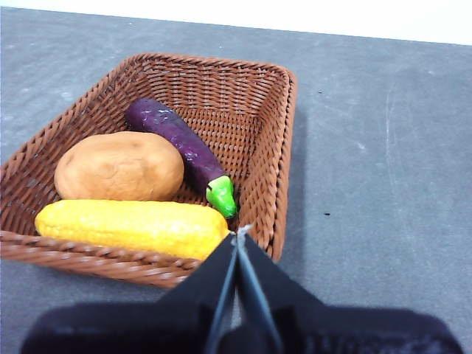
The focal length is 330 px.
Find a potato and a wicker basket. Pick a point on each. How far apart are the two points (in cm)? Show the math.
Potato: pixel (123, 165), depth ≈ 22.8 cm
Wicker basket: pixel (237, 102), depth ≈ 39.3 cm
Difference across the image ≈ 11.0 cm
Depth difference = 39.3 - 22.8 = 16.5 cm
Distance = √(difference across the image² + depth difference²) = √(11.0² + 16.5²) = 19.8 cm
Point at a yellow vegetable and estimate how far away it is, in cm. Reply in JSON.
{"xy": [171, 228], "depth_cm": 20.4}
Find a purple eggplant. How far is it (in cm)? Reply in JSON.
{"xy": [150, 116], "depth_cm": 30.4}
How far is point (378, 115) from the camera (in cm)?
43.0
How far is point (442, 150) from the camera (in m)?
0.375
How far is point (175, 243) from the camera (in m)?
0.201
